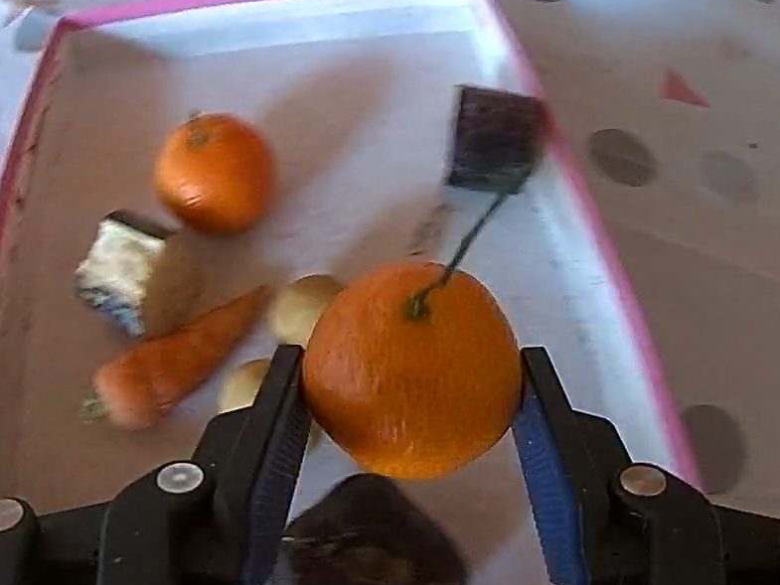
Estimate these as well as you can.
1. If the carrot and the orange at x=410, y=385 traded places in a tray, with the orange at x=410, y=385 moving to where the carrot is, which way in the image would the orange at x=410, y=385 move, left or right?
left
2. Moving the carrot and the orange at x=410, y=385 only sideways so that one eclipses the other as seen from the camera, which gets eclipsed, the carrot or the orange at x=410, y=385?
the carrot
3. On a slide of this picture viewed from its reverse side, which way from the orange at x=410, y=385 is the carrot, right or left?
right
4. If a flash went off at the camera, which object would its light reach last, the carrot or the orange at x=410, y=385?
the carrot
